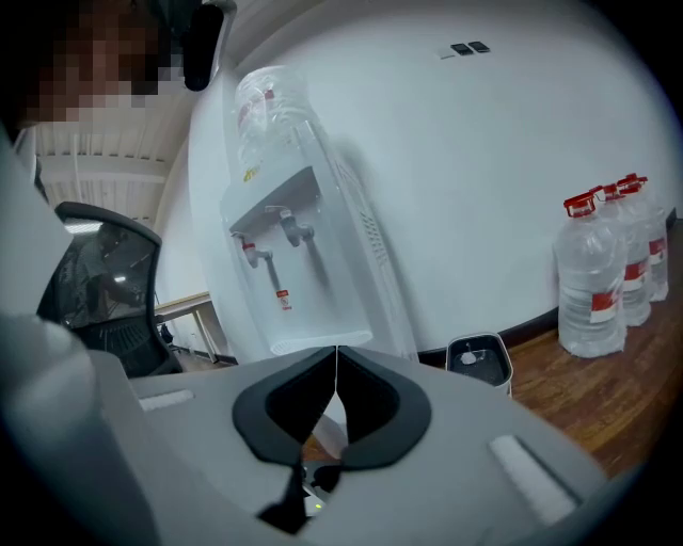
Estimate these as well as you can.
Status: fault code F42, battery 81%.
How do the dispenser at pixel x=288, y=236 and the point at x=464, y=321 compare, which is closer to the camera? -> the dispenser at pixel x=288, y=236
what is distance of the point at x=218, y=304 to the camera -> 76.7 cm
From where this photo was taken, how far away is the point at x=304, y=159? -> 22.1 cm
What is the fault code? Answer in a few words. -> Fault code F42
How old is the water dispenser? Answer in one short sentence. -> I can't tell its age from the photo.
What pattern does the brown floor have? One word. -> Woodgrain
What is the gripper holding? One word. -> Nothing
